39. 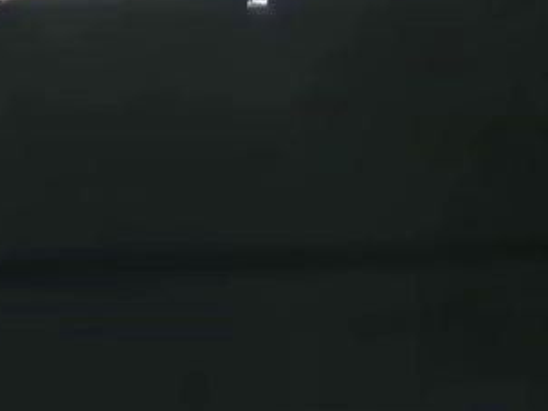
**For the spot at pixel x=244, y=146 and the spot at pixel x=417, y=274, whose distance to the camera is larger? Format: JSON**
{"result": "spot at pixel x=244, y=146"}

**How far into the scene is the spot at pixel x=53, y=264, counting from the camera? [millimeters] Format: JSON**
{"result_mm": 769}

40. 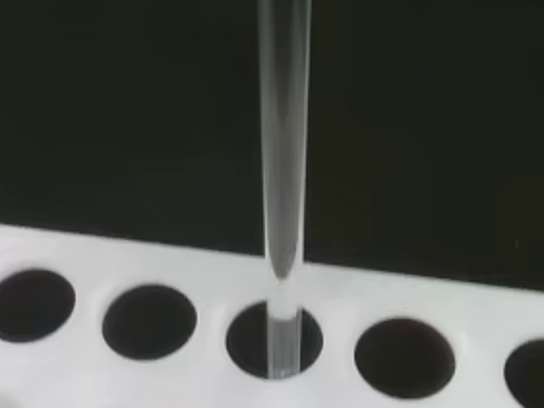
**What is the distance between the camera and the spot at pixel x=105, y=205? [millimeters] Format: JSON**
{"result_mm": 398}

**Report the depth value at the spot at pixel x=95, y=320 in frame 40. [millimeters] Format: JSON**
{"result_mm": 265}

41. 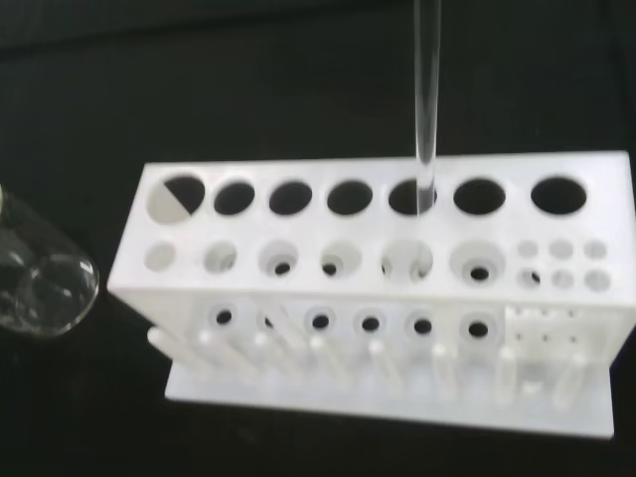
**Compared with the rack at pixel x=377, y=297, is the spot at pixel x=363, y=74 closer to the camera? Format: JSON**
{"result": false}

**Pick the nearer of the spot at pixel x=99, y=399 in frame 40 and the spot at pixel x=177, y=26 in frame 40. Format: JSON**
{"result": "spot at pixel x=99, y=399 in frame 40"}

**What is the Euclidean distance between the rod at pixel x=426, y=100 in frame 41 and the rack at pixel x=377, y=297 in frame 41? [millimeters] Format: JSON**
{"result_mm": 82}

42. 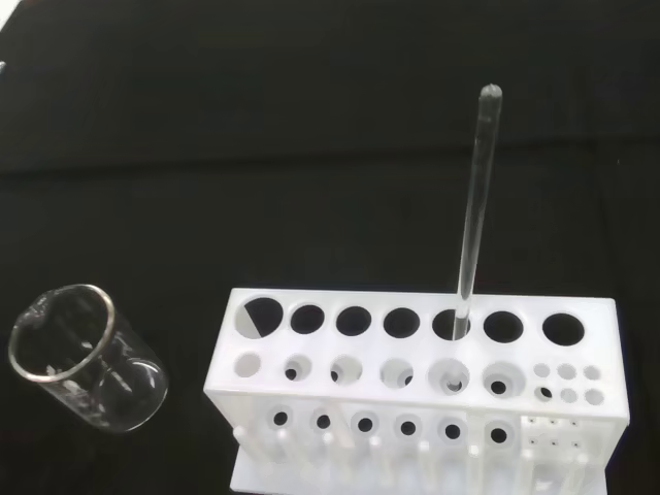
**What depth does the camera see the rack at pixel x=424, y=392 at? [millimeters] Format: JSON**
{"result_mm": 337}

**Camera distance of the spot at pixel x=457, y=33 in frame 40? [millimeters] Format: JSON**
{"result_mm": 445}

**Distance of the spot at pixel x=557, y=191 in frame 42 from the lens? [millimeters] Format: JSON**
{"result_mm": 516}

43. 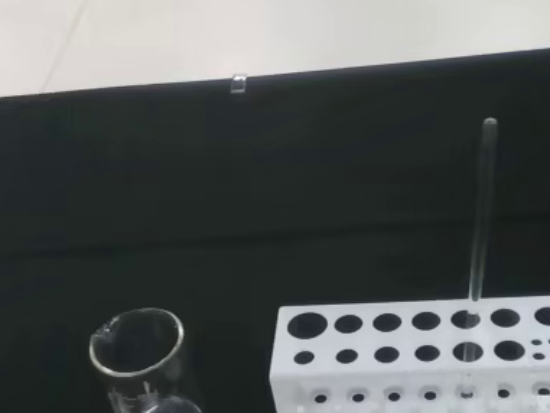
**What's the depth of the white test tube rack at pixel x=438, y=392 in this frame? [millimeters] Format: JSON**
{"result_mm": 606}

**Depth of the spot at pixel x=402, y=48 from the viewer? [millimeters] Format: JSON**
{"result_mm": 2608}

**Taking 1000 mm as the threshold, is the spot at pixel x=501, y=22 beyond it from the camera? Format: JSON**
{"result": true}

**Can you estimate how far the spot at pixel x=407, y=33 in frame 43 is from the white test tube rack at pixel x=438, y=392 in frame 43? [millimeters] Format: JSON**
{"result_mm": 2191}

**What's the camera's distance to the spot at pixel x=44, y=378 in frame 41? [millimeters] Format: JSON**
{"result_mm": 368}

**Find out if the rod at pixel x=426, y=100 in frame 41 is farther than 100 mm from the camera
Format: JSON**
{"result": true}

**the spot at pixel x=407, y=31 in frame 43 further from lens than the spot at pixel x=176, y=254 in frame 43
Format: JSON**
{"result": true}

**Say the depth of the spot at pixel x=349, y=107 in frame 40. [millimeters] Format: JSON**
{"result_mm": 423}

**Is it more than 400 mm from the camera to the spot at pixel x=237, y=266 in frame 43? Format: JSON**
{"result": true}

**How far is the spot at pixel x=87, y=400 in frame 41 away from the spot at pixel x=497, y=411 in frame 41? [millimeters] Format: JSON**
{"result_mm": 228}

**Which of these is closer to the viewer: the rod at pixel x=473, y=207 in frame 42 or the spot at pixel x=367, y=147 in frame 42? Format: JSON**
{"result": "rod at pixel x=473, y=207 in frame 42"}

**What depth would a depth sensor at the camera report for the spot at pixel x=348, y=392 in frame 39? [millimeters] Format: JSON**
{"result_mm": 643}

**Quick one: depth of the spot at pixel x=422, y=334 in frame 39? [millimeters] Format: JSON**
{"result_mm": 664}

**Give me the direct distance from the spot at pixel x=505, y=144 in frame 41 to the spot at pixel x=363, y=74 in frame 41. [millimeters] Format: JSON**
{"result_mm": 115}

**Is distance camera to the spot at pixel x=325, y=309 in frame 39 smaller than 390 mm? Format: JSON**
{"result": false}

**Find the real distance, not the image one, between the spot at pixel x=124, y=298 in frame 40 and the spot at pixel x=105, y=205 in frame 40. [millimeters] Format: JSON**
{"result_mm": 130}

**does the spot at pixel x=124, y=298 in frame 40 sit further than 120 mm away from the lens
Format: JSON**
{"result": true}

